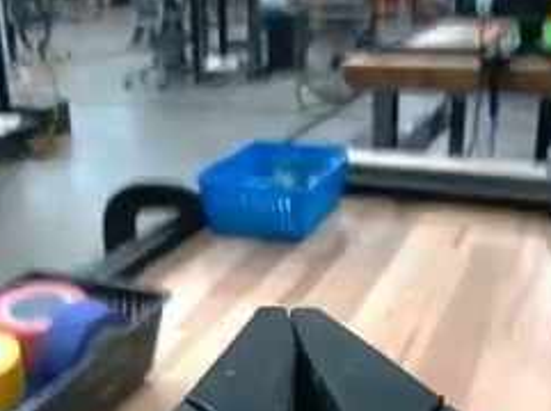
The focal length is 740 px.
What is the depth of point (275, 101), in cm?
525.9
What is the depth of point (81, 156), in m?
4.456
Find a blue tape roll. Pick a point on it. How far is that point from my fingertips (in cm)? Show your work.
Where the fingertips would meet: at (291, 357), depth ≈ 11.0 cm
Blue tape roll: at (83, 320), depth ≈ 41.3 cm
Forward = object depth − fingertip depth = 41.3 − 11.0 = 30.3 cm
Right of the fingertips ≈ -8.8 cm
Down from the fingertips ≈ 3.2 cm
Total distance = √(forward² + right² + down²) = √(30.3² + (-8.8)² + 3.2²) = 31.7 cm
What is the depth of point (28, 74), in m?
5.428
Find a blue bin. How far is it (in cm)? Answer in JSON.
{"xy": [270, 188], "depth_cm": 65.9}
